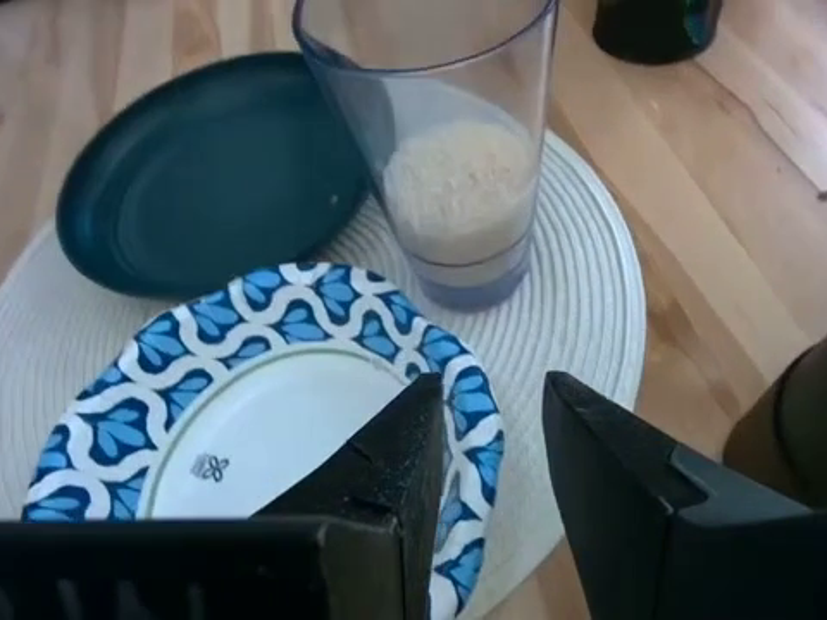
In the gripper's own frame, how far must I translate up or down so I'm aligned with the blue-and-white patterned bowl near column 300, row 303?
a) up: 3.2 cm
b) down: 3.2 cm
b)

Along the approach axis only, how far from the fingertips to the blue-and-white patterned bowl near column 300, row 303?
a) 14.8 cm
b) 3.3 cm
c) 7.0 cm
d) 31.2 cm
a)

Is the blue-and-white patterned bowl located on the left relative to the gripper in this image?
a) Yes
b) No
a)

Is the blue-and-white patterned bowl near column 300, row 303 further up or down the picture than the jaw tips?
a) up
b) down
a)

